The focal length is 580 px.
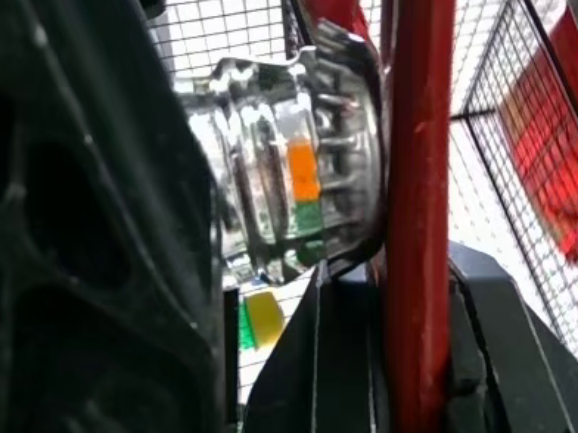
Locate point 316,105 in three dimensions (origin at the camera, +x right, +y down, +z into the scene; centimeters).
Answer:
(0.3, -1.3, 7.0)

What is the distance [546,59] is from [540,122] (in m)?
0.042

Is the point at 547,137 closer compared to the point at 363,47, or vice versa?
the point at 363,47

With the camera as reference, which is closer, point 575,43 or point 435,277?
point 435,277

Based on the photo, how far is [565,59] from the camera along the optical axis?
33.2 centimetres

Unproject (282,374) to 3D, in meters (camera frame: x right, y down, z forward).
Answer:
(-0.001, 0.018, 0.066)

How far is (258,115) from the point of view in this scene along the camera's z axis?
72 mm

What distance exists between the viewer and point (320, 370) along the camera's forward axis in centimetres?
6.5

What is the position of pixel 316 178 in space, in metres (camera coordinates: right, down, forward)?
(0.003, -0.004, 0.070)

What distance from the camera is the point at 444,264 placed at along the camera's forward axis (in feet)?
0.200

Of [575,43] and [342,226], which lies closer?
[342,226]

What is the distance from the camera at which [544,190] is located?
1.245 feet

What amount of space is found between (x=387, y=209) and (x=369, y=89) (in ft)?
0.047

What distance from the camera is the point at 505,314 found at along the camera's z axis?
0.068 meters

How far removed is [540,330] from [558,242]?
35.9cm

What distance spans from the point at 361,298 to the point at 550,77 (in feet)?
1.059

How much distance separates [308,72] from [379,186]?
0.054ft

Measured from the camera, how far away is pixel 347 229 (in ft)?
0.235

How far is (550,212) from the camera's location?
382 mm

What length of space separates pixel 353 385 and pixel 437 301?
0.013 meters

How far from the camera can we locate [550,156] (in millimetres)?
360
